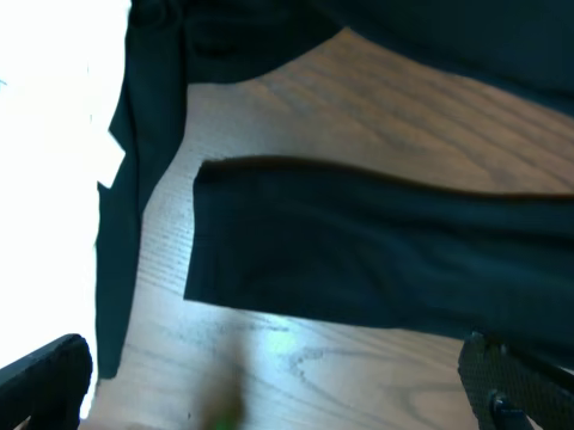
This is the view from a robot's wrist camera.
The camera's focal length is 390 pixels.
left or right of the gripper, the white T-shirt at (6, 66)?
left
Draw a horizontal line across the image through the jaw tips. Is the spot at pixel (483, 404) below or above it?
below
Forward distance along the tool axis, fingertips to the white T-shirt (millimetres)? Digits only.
200
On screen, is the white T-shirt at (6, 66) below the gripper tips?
no
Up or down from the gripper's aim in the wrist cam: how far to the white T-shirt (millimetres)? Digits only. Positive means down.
-49
